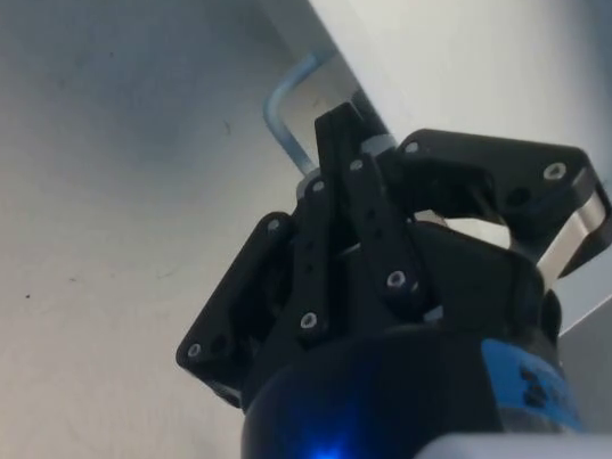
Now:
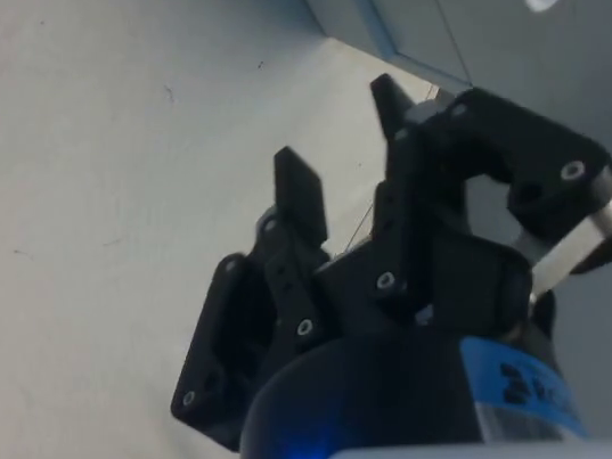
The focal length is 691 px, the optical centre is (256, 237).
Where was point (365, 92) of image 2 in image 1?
hidden
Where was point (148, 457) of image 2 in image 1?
out of view
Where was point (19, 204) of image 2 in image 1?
[79, 231]
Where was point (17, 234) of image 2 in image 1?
[74, 261]
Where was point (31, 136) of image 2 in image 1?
[94, 164]
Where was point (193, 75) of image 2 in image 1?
[251, 112]
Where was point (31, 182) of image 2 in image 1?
[91, 210]
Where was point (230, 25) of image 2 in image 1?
[289, 64]
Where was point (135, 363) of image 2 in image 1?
[180, 404]
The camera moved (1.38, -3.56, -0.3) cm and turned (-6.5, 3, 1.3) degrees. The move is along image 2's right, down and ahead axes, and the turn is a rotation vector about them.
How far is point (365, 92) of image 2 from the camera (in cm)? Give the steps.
Match in image 1: hidden, so can't triangulate
Estimated depth ≈ 62.5 cm
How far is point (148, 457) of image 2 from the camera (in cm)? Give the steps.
Match in image 1: out of view, so can't triangulate
Estimated depth ≈ 70.8 cm
